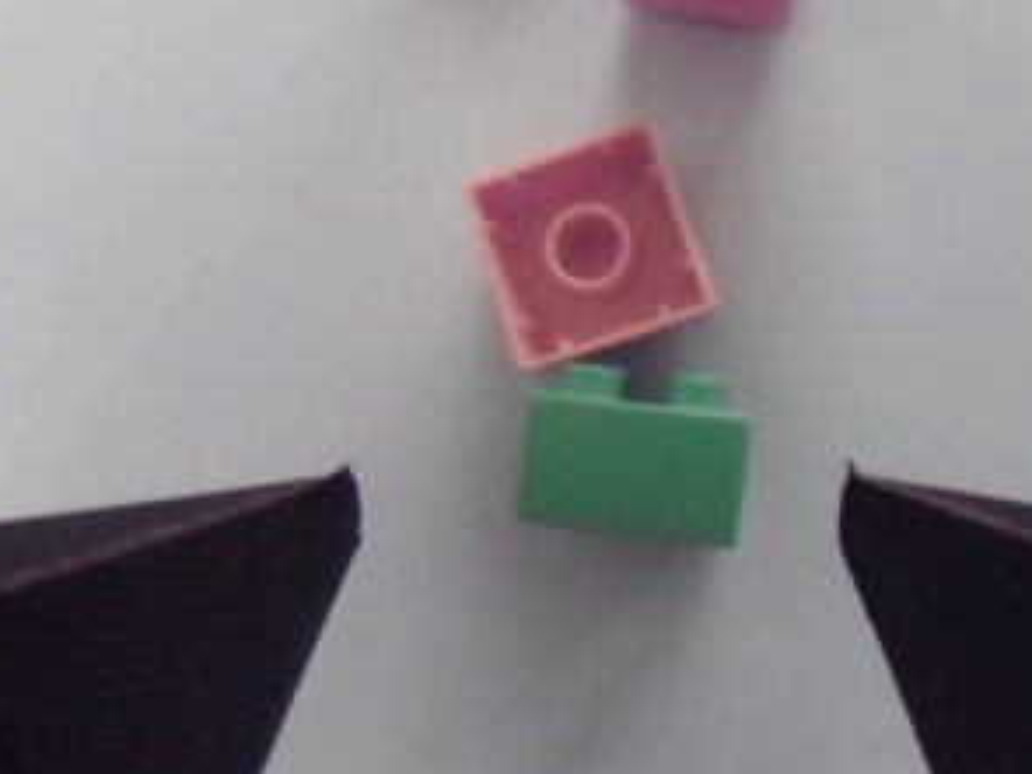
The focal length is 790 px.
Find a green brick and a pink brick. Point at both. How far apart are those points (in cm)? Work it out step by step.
Green brick: pixel (634, 467), depth ≈ 10.3 cm
Pink brick: pixel (578, 218), depth ≈ 12.4 cm
Gap in the image plane ≈ 3.5 cm
Depth gap = 12.4 − 10.3 = 2.1 cm
Straight-line distance = √(gap in the image plane² + depth gap²) = √(3.5² + 2.1²) = 4.1 cm
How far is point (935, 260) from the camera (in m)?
0.137
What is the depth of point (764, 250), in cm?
14.1
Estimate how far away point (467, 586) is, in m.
0.140
